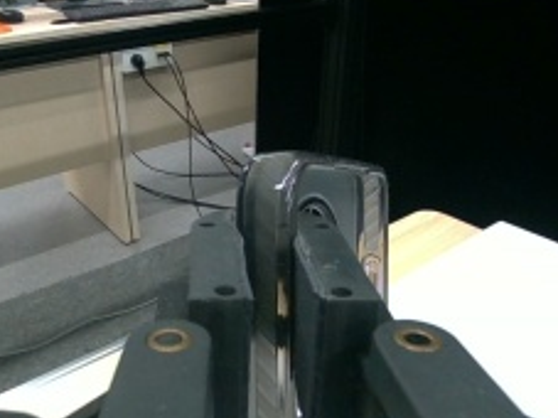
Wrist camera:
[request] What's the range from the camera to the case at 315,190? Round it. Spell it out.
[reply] eleven centimetres
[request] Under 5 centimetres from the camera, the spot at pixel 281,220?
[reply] nope
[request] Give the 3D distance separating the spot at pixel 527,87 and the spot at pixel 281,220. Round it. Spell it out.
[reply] one hundred eighteen centimetres
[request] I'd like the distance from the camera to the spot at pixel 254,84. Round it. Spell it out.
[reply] one hundred ninety centimetres
